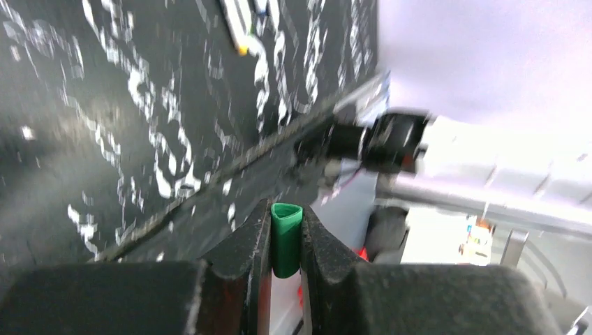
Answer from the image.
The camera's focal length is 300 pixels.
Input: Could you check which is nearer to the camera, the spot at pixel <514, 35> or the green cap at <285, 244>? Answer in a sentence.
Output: Of the green cap at <285, 244> and the spot at pixel <514, 35>, the one nearer the lens is the green cap at <285, 244>.
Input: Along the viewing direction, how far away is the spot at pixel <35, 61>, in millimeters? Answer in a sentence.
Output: From the viewpoint of this photo, the spot at pixel <35, 61> is 169 millimetres away.
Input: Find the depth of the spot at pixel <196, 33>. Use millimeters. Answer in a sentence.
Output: By my estimate, the spot at pixel <196, 33> is 253 millimetres from the camera.
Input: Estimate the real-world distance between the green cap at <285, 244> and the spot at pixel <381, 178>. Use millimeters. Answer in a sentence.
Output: The Euclidean distance from the green cap at <285, 244> to the spot at pixel <381, 178> measures 701 millimetres.
